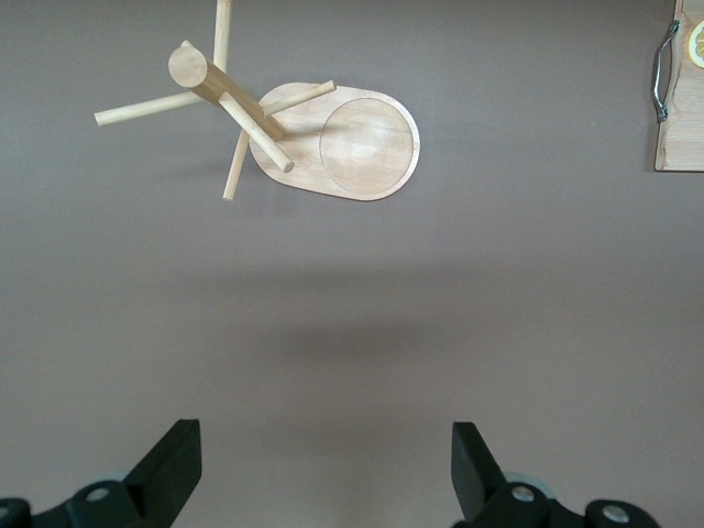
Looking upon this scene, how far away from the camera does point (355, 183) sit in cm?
55.7

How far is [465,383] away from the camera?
606 millimetres

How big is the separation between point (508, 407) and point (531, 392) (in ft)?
0.130

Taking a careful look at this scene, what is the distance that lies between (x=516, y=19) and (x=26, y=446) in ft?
2.934

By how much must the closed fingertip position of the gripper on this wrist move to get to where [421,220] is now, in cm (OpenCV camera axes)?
(9.8, -12.6, 40.2)

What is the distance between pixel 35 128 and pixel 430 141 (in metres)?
0.510

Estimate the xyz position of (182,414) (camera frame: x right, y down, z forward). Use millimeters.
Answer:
(-251, 211, 614)

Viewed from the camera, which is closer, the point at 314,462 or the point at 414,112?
the point at 414,112

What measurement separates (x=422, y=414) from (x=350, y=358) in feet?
0.444

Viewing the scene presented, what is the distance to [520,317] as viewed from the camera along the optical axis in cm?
59.0

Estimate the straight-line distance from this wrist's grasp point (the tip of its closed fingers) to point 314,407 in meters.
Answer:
0.471

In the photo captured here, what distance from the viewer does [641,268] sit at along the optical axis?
57.8 cm

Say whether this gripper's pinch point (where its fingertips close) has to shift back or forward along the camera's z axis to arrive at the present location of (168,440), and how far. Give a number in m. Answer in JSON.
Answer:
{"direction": "back", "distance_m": 0.032}

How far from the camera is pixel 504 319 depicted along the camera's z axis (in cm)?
59.0

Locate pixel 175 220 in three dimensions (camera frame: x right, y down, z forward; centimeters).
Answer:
(-24.0, -6.4, 56.6)

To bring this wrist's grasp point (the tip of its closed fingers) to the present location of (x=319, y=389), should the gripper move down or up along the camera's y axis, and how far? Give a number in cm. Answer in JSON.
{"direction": "down", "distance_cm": 11.1}

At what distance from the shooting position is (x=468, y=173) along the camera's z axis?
55.6 cm

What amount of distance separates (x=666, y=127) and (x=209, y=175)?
23.07 inches

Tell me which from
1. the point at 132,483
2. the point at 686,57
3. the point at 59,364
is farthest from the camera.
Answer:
the point at 59,364

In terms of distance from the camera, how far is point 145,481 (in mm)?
113

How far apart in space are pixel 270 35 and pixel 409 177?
248 millimetres

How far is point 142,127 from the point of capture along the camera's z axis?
0.546m

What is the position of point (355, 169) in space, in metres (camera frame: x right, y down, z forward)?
(0.001, -0.128, 0.554)

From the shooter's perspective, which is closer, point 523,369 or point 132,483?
point 132,483

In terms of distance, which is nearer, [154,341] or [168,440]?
[168,440]

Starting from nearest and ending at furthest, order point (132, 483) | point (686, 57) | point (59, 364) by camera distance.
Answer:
point (132, 483) → point (686, 57) → point (59, 364)

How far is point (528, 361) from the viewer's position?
60.1 centimetres
